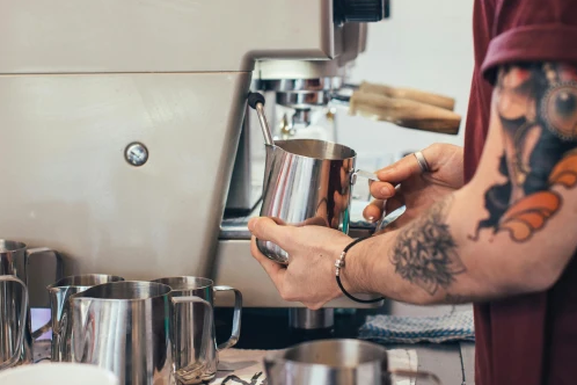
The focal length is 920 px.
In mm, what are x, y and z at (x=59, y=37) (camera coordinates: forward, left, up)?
(1151, 286, 194)

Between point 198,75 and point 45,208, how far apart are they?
264 mm

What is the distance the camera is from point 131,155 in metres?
1.17

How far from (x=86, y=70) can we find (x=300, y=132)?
4.03 feet

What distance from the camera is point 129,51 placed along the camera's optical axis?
3.76 ft

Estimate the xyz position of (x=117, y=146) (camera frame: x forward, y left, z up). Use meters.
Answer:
(1.17, 0.22, 0.06)

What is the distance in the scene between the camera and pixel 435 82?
319 cm

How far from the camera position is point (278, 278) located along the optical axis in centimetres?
105

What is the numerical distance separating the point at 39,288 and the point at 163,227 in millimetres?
188

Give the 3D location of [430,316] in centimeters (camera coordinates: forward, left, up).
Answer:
(147, -23, -20)

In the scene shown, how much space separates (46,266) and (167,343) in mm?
331

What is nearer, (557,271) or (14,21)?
(557,271)

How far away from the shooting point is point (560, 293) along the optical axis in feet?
2.70

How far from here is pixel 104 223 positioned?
118cm

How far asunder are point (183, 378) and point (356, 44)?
2.24 ft

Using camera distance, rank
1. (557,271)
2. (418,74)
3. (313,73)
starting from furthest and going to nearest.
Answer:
(418,74) → (313,73) → (557,271)

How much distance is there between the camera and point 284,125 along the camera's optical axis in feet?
5.82

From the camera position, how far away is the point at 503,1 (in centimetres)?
74

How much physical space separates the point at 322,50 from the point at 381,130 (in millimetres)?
2193

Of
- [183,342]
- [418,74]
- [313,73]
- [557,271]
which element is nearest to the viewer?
[557,271]

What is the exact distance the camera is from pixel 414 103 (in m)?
1.39

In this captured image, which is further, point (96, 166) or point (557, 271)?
point (96, 166)
